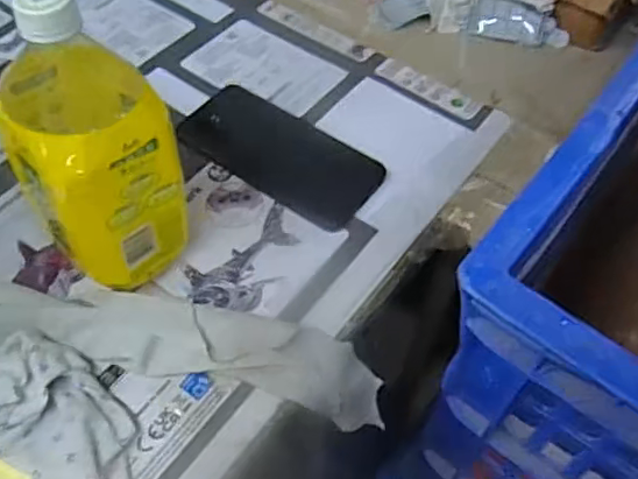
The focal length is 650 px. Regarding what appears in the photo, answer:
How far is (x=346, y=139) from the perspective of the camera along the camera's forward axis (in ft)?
1.720

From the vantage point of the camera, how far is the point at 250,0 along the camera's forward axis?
0.642 m

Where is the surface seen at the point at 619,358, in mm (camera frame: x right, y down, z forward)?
(146, 57, 326)

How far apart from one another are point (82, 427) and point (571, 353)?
26.5cm

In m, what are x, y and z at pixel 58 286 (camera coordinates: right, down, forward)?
(-0.181, 0.032, 0.445)

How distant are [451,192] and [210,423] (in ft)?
0.821

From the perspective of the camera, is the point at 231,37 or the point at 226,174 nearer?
the point at 226,174

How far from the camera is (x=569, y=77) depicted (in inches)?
23.40

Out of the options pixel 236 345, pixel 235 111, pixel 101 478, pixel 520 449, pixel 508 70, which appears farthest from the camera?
pixel 508 70

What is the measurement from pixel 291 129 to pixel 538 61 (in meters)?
0.253

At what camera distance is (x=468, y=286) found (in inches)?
13.59

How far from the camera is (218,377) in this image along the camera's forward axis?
40.8 cm

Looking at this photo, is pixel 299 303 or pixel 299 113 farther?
pixel 299 113

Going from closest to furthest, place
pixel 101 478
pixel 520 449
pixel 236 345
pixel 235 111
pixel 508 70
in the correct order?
pixel 101 478, pixel 236 345, pixel 520 449, pixel 235 111, pixel 508 70

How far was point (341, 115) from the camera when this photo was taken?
0.543m

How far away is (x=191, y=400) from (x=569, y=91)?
422mm

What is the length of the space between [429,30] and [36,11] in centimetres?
41.3

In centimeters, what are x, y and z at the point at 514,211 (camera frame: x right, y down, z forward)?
(11.1, -1.7, 37.7)

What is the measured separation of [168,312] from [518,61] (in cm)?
40.5

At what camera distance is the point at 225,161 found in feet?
1.685

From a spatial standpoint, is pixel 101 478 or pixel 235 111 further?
pixel 235 111

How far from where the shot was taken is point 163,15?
0.624m

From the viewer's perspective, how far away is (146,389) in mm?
404
